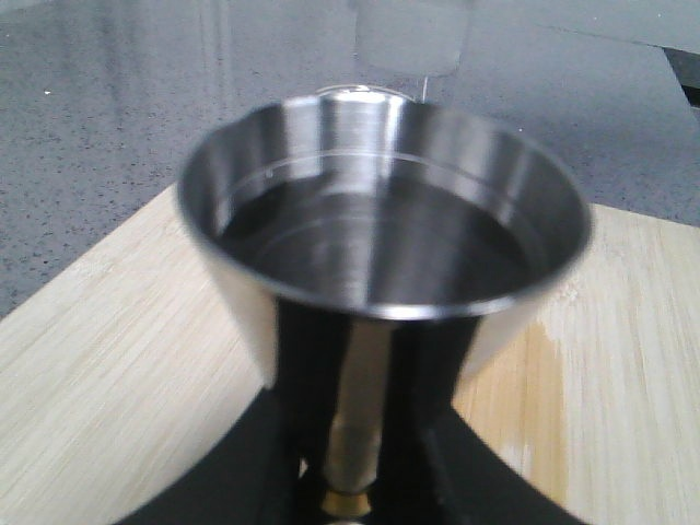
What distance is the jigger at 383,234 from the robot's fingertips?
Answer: 3.6 centimeters.
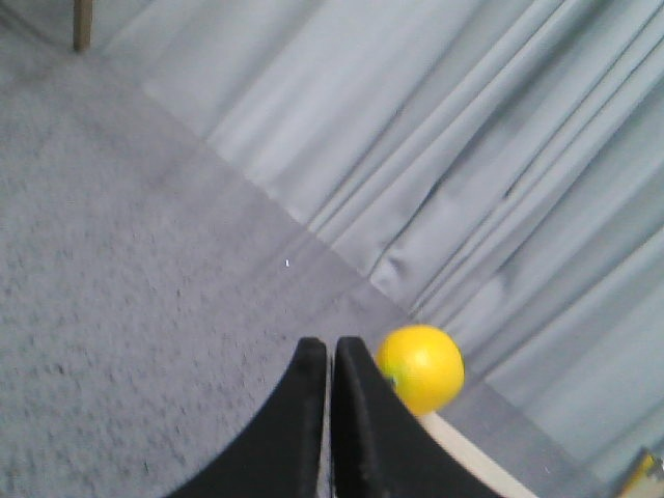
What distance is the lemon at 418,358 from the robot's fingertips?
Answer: 26.9 centimeters.
